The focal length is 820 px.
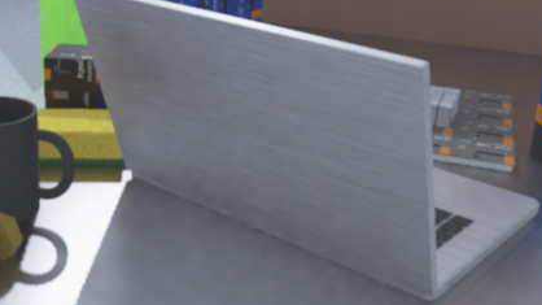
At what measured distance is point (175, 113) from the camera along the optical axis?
2.180 feet

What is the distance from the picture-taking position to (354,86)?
0.52 metres

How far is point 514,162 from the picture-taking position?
85.1 centimetres

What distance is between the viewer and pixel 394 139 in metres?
0.53

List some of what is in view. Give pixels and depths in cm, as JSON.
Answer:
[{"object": "laptop", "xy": [292, 139], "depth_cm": 59.2}, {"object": "box", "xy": [444, 105], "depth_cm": 92.8}]

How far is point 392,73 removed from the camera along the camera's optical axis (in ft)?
1.63

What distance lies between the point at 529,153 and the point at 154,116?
1.420ft

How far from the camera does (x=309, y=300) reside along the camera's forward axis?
0.60 m

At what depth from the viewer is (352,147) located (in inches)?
21.99

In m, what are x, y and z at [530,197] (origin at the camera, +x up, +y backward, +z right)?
(-0.041, -0.765, 0.235)

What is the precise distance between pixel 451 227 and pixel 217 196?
0.20 m

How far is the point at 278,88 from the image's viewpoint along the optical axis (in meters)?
0.57

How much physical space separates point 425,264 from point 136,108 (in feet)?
0.90

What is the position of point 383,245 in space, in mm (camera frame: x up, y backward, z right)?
(-67, -600, 80)
